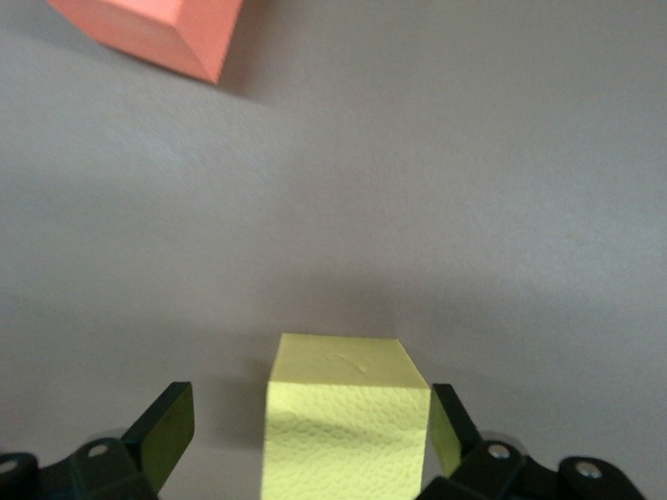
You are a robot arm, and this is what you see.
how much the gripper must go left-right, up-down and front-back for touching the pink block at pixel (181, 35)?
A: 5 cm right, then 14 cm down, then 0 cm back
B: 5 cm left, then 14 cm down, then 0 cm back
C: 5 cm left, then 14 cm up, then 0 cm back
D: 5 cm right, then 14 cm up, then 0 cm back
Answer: C: 5 cm left, then 14 cm up, then 0 cm back
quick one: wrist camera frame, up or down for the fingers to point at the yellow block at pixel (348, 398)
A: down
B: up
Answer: B: up
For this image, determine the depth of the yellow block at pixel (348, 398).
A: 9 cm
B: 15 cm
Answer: B: 15 cm
